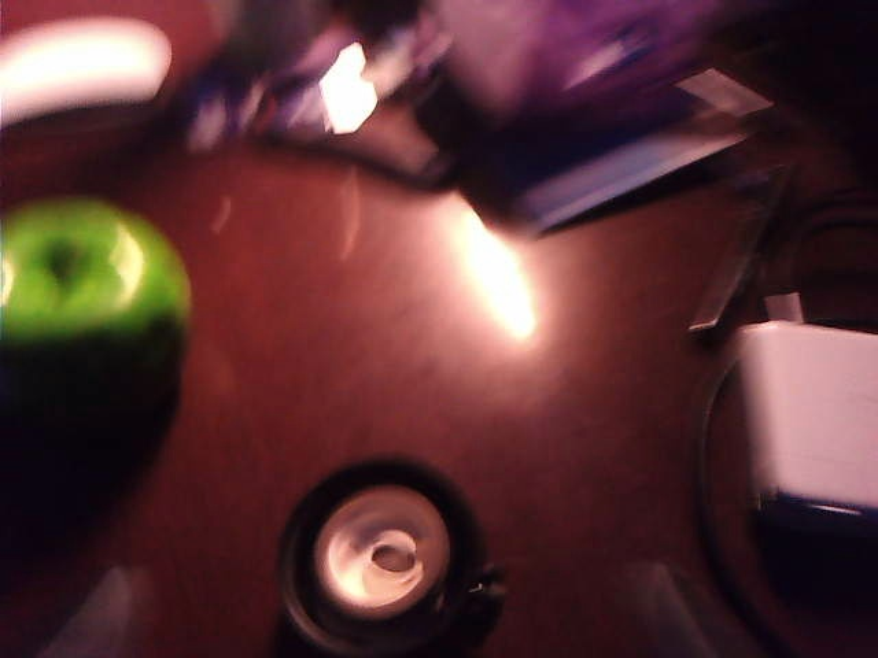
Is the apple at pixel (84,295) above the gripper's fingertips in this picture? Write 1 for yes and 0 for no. 1.
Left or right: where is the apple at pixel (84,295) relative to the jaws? Left, no doubt.
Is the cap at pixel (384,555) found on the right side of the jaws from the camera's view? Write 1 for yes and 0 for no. 0
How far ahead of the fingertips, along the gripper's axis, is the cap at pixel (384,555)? 6.3 centimeters forward.
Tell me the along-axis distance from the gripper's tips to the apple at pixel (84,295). Roughly 11.9 centimeters.
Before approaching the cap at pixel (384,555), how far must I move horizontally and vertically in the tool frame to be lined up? You'd move 1.1 centimeters left and 7.6 centimeters down.
